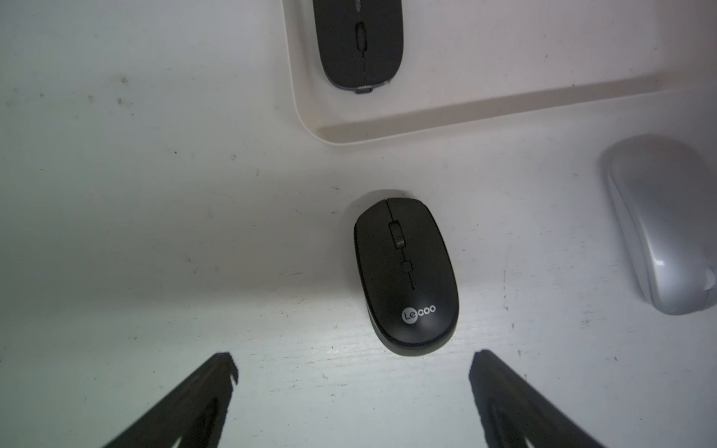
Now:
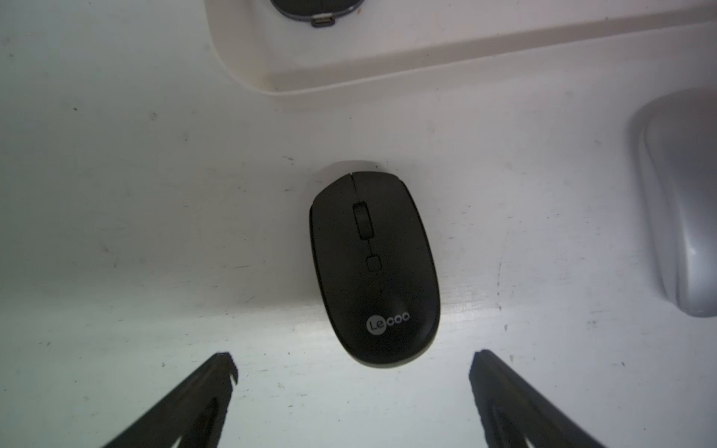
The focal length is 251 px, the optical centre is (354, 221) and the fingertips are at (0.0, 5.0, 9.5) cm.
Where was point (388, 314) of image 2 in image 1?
[418, 306]
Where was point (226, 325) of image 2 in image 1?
[281, 322]
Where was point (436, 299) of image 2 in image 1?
[456, 297]
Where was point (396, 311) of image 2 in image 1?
[425, 304]
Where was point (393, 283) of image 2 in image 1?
[422, 283]
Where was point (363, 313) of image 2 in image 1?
[399, 306]
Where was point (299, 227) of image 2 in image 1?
[344, 241]
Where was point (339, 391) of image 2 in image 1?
[374, 381]
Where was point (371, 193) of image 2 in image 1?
[402, 214]
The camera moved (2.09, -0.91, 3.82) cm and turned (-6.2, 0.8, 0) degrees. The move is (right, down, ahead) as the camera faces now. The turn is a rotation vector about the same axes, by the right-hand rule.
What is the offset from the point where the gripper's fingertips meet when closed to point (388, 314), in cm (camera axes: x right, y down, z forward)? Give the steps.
Match in image 1: (418, 306)
Lens distortion: small
With the camera's turn undone = (418, 306) rotated by (6.2, -0.8, 0) degrees = (412, 276)
Shift in y = 276 − 314 = -38 px
Pixels from centre = 276 − 221 = 55 px
Depth = (focal length × move down − pixels from centre × move ahead) ÷ shift = (251 × (-0.91) − 55 × 3.82) ÷ (-38) = (-228.41 − 210.1) ÷ (-38) = -438.51 ÷ (-38) = 11.5 cm
Right of the camera ≈ 1.5 cm
Down from the camera ≈ 4.0 cm
Offset = (right, down, depth) − fingertips = (1.5, 4.0, 11.5) − (0.0, 5.0, 9.5) = (1.5, -1.0, 2.0) cm
Would closing now pinch that exact spot? no
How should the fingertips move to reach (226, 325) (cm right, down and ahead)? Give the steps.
Match in image 1: (281, 322)
Lens distortion: small
With the camera's turn undone = (281, 322) rotated by (6.2, -0.8, 0) degrees = (280, 292)
Shift in x = 280 − 226 = 54 px
Pixels from centre = 280 − 354 = -74 px
Depth = (focal length × move right − pixels from centre × move ahead) ÷ shift = (251 × 2.09 − (-74) × 3.82) ÷ 54 = (524.59 − (-282.68)) ÷ 54 = 807.27 ÷ 54 = 14.9 cm
Right of the camera ≈ -7.6 cm
Down from the camera ≈ 5.8 cm
Offset = (right, down, depth) − fingertips = (-7.6, 5.8, 14.9) − (0.0, 5.0, 9.5) = (-7.6, 0.8, 5.4) cm
Would closing now pinch that exact spot? no
